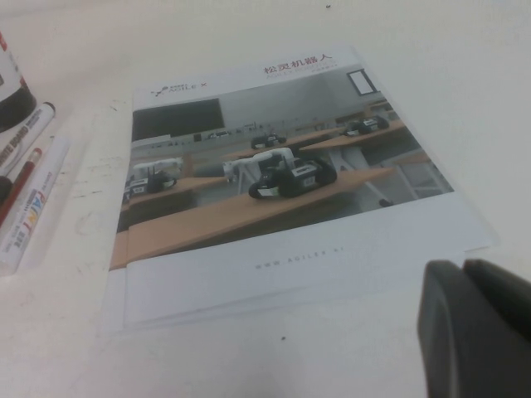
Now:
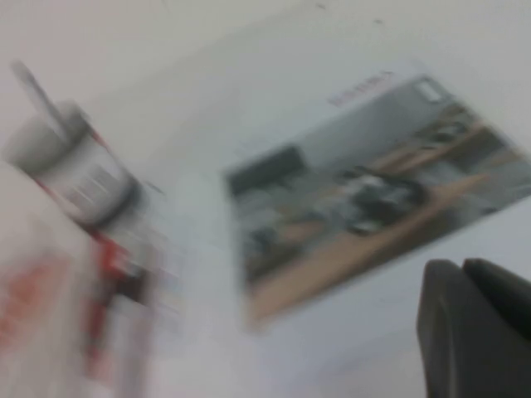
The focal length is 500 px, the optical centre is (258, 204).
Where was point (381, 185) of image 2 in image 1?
[292, 158]
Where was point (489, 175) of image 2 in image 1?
[395, 171]
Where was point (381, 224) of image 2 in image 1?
[283, 195]
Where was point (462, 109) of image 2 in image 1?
[386, 107]
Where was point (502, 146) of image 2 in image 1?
[416, 148]
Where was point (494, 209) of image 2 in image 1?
[392, 203]
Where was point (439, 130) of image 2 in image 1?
[359, 120]
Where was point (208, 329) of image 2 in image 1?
[70, 261]
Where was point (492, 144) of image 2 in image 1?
[405, 144]
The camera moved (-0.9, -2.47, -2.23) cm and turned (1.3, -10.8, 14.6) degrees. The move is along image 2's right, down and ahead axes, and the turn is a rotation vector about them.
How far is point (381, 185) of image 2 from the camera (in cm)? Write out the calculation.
In image 1: (292, 158)
Lens distortion: small
With the camera's turn undone = (292, 158) rotated by (-1.3, 10.8, -14.6) degrees = (376, 149)
Parallax in y = 149 - 185 = -36 px
Pixels from centre = 149 - 204 = -55 px
Depth = (focal length * move down - pixels from centre * move ahead) / parallax = (500 * (-2.47) - (-55) * (-2.23)) / (-36) = (-1235 - 122.65) / (-36) = -1357.65 / (-36) = 37.7 cm
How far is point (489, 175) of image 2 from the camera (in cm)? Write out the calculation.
In image 1: (395, 171)
Lens distortion: small
With the camera's turn undone = (395, 171) rotated by (-1.3, 10.8, -14.6) degrees = (489, 132)
Parallax in y = 132 - 175 = -43 px
Pixels from centre = 132 - 204 = -72 px
Depth = (focal length * move down - pixels from centre * move ahead) / parallax = (500 * (-2.47) - (-72) * (-2.23)) / (-43) = (-1235 - 160.56) / (-43) = -1395.56 / (-43) = 32.5 cm
